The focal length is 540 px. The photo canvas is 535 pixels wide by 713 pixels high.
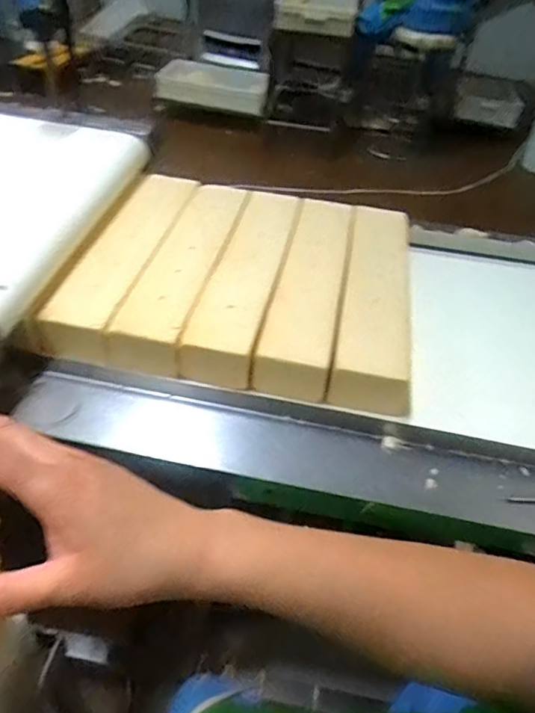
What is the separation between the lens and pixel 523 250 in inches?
32.09

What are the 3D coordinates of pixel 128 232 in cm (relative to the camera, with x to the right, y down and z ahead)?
(-17.8, -15.9, 69.7)

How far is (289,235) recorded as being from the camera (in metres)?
0.725

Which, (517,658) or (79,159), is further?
(79,159)

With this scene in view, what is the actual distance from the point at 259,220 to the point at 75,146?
297 millimetres

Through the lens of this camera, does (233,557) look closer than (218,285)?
Yes

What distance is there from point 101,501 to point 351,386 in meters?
0.357

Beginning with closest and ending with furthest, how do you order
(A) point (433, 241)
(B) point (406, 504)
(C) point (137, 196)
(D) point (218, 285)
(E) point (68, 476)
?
(E) point (68, 476) < (B) point (406, 504) < (D) point (218, 285) < (C) point (137, 196) < (A) point (433, 241)

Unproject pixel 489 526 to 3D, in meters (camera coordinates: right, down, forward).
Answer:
(0.201, 0.154, 0.490)

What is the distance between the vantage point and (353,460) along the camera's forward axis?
1.728 ft

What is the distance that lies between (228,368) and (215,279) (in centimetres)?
13.0

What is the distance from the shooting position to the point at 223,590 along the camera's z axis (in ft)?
0.885

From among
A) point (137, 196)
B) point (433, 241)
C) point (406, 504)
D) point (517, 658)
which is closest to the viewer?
point (517, 658)

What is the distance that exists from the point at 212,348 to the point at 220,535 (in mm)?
300

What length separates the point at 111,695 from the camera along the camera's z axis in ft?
3.576

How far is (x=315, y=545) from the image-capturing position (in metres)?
0.299

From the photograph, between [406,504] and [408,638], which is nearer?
[408,638]

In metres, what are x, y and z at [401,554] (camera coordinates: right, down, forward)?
(0.078, 0.114, 0.313)

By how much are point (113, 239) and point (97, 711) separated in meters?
0.947

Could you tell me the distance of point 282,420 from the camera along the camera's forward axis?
1.817 ft

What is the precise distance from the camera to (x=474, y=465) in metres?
0.539

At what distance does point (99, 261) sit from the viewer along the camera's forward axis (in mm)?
649

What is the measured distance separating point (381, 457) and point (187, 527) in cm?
30.3
